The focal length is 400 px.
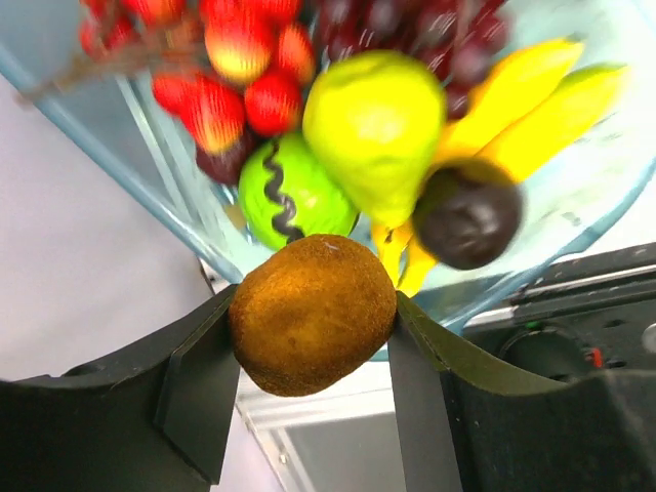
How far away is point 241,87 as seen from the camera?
0.755 ft

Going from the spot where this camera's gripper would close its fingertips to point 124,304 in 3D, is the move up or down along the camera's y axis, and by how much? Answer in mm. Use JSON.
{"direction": "down", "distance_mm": 23}

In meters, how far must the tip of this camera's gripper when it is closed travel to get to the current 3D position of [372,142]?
0.078

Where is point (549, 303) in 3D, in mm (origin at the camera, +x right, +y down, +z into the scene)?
(174, 42, 317)

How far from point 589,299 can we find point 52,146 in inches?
16.09

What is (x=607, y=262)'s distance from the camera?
297 millimetres

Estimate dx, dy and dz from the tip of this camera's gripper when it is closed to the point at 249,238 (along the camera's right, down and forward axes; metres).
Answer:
(-0.059, -0.029, 0.177)

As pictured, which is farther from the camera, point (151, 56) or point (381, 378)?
point (381, 378)

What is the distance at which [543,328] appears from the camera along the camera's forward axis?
0.313 m

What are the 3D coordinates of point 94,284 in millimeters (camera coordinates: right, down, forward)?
(-168, 24, 283)

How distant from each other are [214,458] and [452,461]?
0.069m

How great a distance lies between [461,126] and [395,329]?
0.478 ft

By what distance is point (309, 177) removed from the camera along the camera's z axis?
0.741 ft

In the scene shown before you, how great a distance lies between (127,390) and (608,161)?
1.028ft

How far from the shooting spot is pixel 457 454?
65mm

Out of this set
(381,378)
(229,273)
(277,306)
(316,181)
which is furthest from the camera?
(381,378)

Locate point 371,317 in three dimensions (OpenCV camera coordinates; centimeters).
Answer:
(1.2, 1.9, 11.7)

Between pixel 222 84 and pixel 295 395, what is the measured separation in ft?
0.594

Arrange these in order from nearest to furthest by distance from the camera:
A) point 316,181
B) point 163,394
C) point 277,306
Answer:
point 163,394 < point 277,306 < point 316,181

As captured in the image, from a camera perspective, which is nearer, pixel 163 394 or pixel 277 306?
pixel 163 394

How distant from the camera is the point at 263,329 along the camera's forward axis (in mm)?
113

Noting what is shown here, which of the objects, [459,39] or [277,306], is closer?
[277,306]

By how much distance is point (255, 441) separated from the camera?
1.419 ft

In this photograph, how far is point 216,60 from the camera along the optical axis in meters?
0.218

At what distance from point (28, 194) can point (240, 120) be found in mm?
144

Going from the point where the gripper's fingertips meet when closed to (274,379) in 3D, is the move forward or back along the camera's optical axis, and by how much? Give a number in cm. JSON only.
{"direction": "back", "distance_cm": 3.4}

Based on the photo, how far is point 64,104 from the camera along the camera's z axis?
8.98 inches
